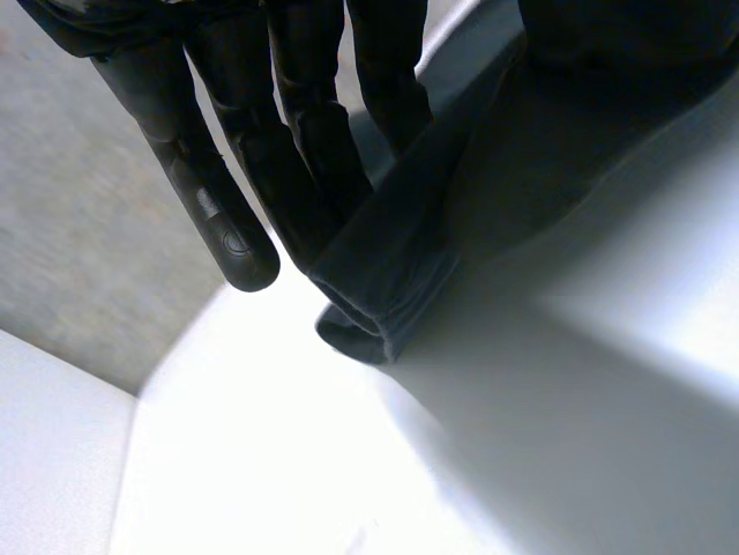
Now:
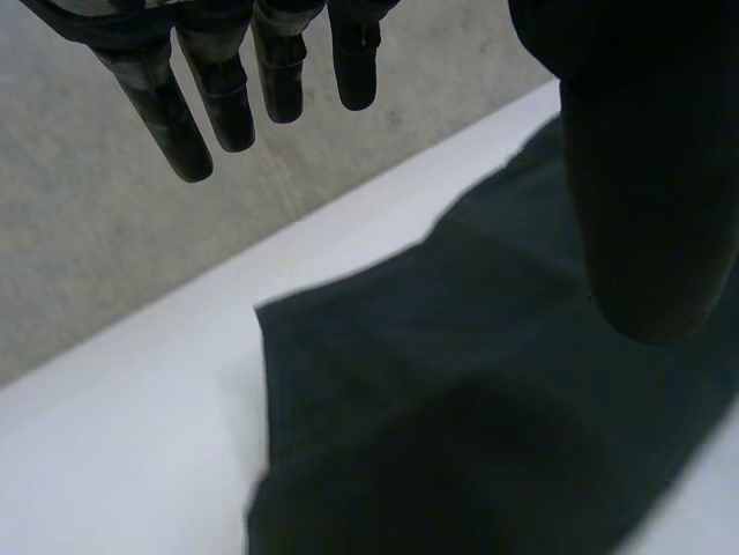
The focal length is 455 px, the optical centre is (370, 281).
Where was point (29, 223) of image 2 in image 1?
[162, 196]
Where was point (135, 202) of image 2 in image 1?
[227, 153]
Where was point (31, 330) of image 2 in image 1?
[194, 276]
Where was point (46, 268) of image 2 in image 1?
[186, 227]
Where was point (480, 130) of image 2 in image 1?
out of view
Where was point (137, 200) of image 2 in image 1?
[228, 151]
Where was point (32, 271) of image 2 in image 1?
[178, 232]
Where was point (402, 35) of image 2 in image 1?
out of view
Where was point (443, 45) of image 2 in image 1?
out of view
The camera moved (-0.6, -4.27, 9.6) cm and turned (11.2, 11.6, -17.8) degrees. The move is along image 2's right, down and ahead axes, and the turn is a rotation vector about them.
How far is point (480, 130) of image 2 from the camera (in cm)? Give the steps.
In image 1: out of view, so can't triangulate
Estimated depth ≈ 71.1 cm
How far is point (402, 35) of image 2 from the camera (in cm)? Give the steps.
In image 1: out of view, so can't triangulate
Estimated depth ≈ 67.4 cm
